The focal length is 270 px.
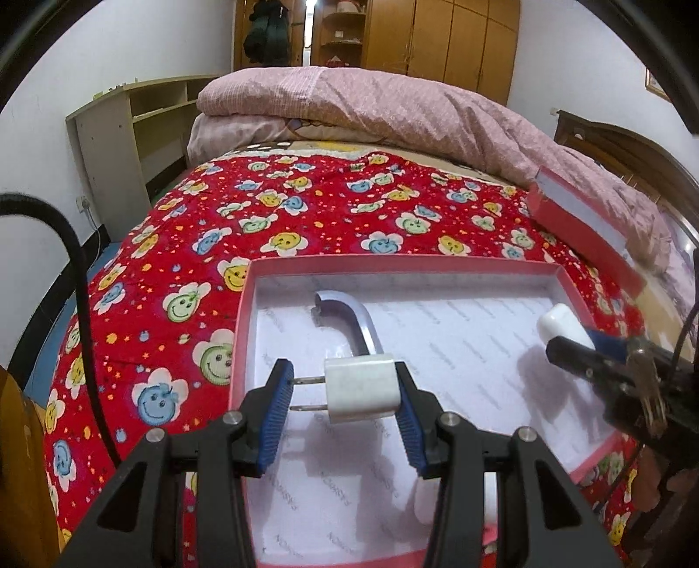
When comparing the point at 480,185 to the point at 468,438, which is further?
the point at 480,185

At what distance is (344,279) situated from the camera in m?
0.178

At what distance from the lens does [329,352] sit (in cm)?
16.0

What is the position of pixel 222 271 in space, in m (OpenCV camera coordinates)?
(-0.088, -0.021, 0.190)

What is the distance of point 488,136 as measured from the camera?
0.513 m

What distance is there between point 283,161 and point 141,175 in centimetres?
91.0

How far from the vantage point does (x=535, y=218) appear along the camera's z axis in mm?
330

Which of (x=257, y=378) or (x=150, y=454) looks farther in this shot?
(x=257, y=378)

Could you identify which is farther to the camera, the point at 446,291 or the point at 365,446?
the point at 446,291

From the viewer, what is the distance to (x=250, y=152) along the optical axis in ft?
1.402

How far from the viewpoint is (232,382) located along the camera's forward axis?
11.1cm

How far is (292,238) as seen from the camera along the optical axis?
23.4 cm

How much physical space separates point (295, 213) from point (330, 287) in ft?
0.415

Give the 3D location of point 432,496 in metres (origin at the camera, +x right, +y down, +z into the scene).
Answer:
(0.048, 0.101, 0.103)

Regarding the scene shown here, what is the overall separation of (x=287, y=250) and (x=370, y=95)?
1.886 ft

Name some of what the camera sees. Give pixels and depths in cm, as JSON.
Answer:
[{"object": "grey metal handle", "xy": [344, 316], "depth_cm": 17.2}, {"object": "red tray", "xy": [245, 315], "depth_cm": 14.3}, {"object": "earbud case", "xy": [563, 326], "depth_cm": 13.3}, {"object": "red flower-print bedspread", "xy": [305, 205], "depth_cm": 28.5}, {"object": "white plug charger", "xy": [362, 388], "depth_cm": 9.8}]

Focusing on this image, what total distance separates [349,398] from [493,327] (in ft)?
0.476

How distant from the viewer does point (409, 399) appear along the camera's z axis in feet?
0.285
